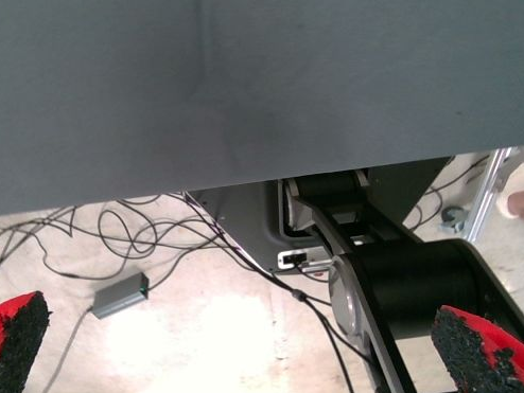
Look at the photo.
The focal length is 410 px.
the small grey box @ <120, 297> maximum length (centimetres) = 22
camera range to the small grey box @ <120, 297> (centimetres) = 137
